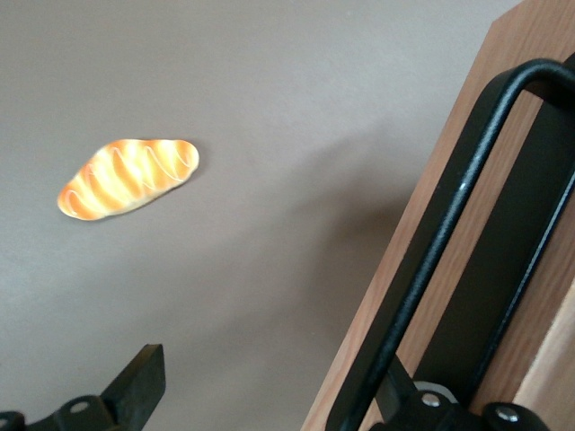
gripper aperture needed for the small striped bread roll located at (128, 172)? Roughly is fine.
6 centimetres

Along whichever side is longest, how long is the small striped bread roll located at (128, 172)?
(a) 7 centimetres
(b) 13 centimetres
b

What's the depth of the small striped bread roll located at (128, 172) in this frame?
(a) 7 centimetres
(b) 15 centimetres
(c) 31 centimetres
c

